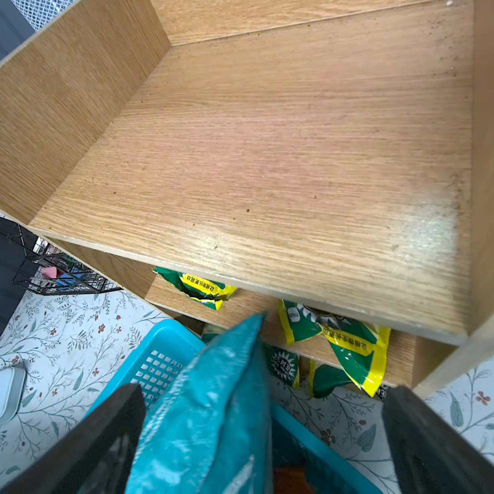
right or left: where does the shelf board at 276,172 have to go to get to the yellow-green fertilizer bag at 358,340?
Right
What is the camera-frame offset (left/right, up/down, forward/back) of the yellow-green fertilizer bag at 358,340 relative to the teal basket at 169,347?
Right by 216 mm / up by 70 mm / back by 185 mm
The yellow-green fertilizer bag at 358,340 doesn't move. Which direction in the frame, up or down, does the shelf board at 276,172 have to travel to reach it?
Down
